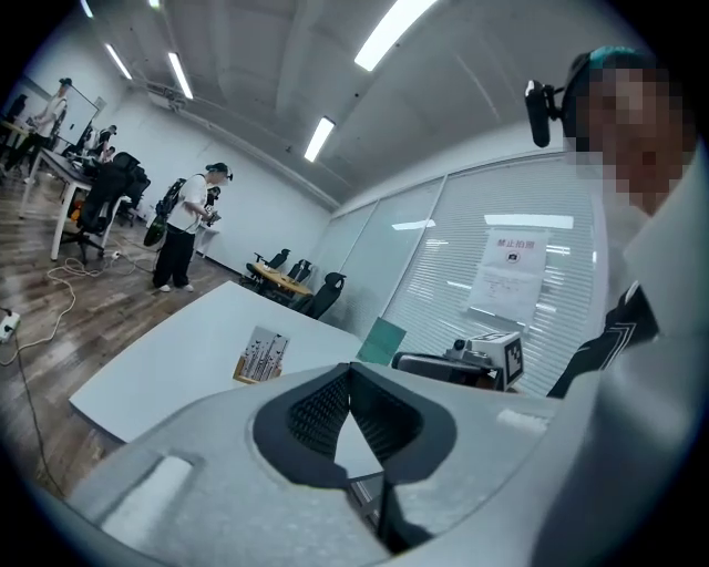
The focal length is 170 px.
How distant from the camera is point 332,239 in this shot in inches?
131.42

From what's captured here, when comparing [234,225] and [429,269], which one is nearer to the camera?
[429,269]

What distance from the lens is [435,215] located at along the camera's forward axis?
1.247 metres

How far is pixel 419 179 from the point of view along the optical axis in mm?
1680

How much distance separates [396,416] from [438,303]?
99.4 cm

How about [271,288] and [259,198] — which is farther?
[259,198]

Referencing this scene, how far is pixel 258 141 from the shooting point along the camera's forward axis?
2965 mm

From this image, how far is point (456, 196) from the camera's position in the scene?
3.706 ft

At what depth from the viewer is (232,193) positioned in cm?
335.6

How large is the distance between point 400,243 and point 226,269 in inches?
164.07

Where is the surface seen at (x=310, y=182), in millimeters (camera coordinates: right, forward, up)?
(-1026, 3751, 2512)

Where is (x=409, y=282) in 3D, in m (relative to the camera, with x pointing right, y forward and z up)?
(0.421, 1.186, -0.004)

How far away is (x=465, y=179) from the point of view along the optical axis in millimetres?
1110

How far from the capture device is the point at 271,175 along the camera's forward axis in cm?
369.5

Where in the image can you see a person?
(183,227)

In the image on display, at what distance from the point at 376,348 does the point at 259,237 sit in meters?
4.147

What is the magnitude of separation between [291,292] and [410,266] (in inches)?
64.09

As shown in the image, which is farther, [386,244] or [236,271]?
[236,271]
